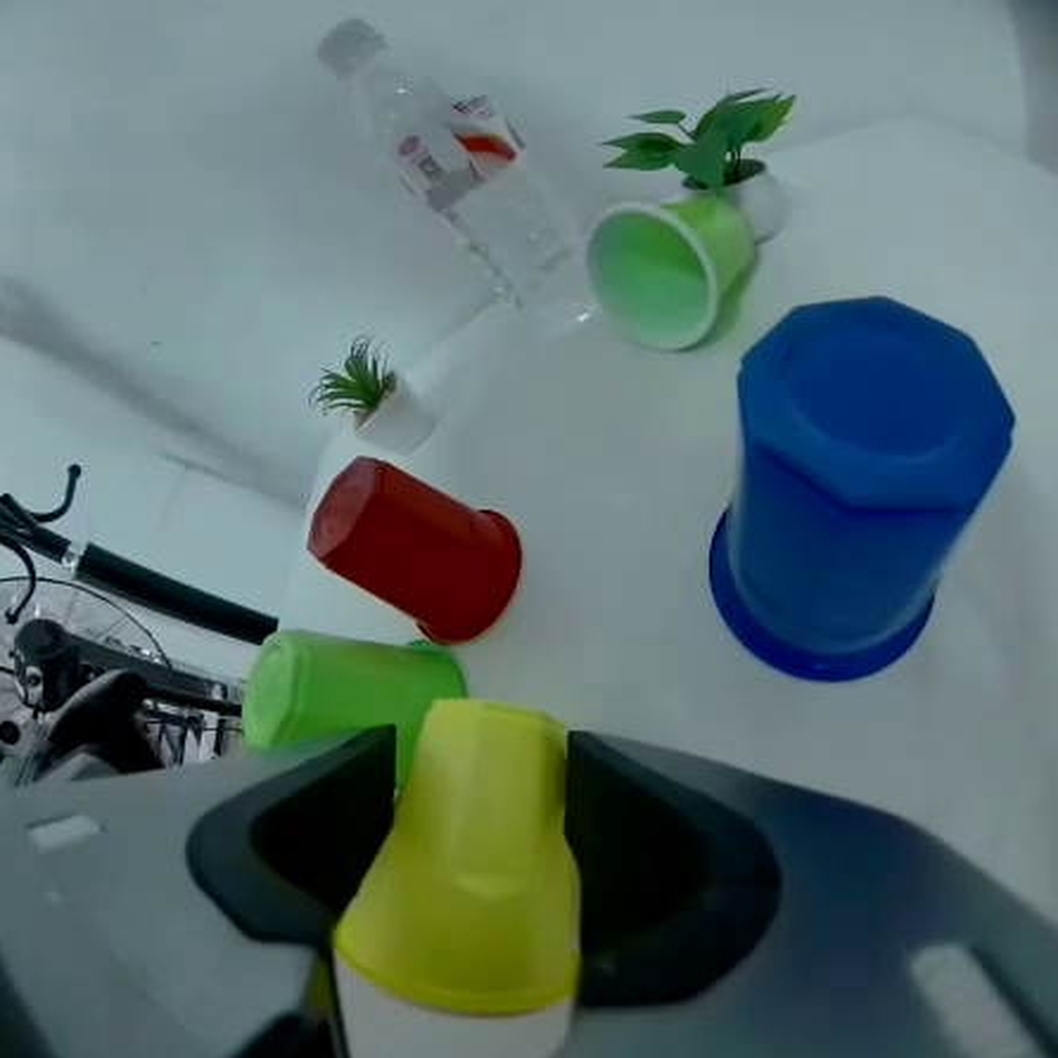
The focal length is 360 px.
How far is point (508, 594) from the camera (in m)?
0.160
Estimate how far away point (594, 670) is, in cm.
12.5
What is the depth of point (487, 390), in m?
0.248
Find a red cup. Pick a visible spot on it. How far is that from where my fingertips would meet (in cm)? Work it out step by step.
Where the fingertips would meet: pixel (461, 725), depth ≈ 10.7 cm
Red cup: pixel (437, 558), depth ≈ 14.0 cm
Forward = object depth - fingertip depth = 14.0 - 10.7 = 3.3 cm
Right of the fingertips ≈ -1.1 cm
Down from the fingertips ≈ -5.2 cm
Distance = √(forward² + right² + down²) = √(3.3² + (-1.1)² + (-5.2)²) = 6.3 cm
